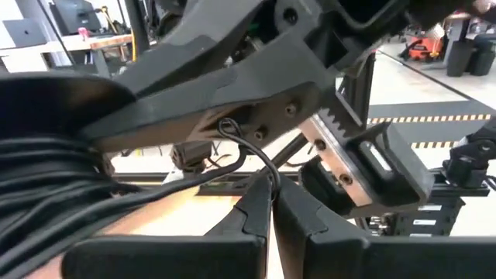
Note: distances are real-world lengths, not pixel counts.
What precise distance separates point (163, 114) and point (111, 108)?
0.53 inches

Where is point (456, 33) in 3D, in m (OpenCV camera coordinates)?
(3.084, -1.623, 3.698)

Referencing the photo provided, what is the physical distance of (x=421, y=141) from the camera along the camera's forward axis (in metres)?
2.103

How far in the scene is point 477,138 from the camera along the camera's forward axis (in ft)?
1.563

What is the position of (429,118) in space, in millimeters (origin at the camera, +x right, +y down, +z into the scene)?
(1762, -225, 2446)

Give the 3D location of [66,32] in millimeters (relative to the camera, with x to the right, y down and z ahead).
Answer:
(-2253, -1351, 3054)

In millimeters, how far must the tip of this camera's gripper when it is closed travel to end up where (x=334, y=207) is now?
47

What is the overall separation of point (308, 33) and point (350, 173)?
0.063 m

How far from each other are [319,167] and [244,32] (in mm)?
81

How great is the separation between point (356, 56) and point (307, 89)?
0.115 feet

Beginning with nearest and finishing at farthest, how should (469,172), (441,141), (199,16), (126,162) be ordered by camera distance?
(199,16) → (469,172) → (126,162) → (441,141)

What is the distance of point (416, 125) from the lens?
234.6cm

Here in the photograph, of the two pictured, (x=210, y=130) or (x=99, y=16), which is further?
(x=99, y=16)

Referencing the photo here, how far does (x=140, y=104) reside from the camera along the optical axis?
0.072 metres

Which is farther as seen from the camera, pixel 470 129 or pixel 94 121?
pixel 470 129

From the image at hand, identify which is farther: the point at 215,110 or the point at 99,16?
the point at 99,16

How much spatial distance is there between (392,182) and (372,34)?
6.4 cm

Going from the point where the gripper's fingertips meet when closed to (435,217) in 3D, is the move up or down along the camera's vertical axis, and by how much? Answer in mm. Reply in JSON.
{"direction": "down", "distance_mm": 148}

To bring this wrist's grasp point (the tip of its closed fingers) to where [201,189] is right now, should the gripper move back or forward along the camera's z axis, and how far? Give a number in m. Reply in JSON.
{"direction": "forward", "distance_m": 0.511}

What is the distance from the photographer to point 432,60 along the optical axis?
13.603ft

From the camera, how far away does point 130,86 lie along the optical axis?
73 mm

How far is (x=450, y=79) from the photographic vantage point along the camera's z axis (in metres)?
3.394

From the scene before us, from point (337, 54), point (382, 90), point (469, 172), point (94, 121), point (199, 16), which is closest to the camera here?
point (94, 121)

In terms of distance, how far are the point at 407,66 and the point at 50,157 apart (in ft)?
16.678

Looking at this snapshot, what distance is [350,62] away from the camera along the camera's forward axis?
0.110 metres

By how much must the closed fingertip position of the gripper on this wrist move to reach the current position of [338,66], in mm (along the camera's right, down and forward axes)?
(29, -53, 2)

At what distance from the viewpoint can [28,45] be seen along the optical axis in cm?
243.9
